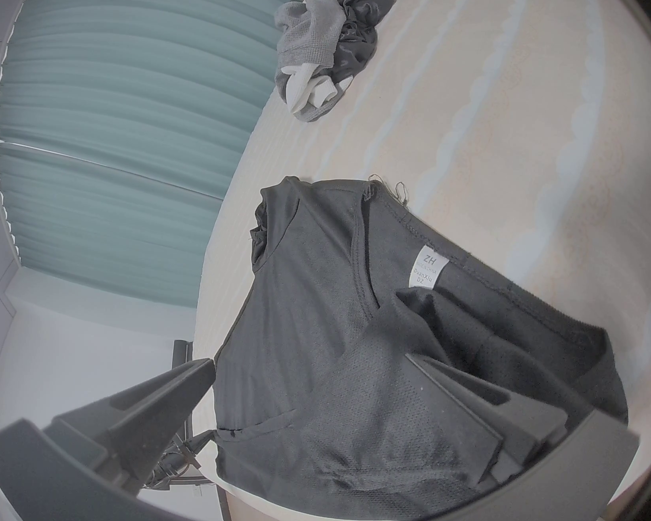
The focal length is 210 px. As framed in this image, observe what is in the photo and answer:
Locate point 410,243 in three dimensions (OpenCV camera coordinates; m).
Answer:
(0.058, -0.011, 0.135)

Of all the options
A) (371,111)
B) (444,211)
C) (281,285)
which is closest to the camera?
(444,211)

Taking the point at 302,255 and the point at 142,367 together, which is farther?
the point at 142,367

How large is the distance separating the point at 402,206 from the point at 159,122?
1658 mm

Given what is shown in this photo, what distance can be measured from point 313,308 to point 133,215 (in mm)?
1975

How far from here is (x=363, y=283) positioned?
15.4cm

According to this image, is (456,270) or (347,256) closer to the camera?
(456,270)

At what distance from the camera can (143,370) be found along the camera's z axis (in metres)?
1.54

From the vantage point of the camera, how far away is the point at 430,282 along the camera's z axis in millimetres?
115

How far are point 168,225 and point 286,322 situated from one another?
6.061ft

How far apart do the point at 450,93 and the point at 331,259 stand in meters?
0.17

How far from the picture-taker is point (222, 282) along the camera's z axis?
0.62 meters

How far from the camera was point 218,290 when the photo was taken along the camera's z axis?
2.097 ft

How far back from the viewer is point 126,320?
1622 millimetres

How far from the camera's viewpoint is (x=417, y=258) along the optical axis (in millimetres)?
126

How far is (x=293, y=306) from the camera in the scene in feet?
0.75

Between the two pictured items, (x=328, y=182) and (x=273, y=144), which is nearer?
(x=328, y=182)

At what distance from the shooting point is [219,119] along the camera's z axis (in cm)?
109.2

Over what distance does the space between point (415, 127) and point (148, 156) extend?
173.7 cm

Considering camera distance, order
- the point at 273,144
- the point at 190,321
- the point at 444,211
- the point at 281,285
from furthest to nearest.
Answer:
the point at 190,321 > the point at 273,144 > the point at 281,285 > the point at 444,211

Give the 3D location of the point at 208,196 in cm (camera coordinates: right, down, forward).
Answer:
(-93.1, -51.5, 144.3)

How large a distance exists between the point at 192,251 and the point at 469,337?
2.15m

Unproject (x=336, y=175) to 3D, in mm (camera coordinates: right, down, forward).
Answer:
(14, -95, 224)
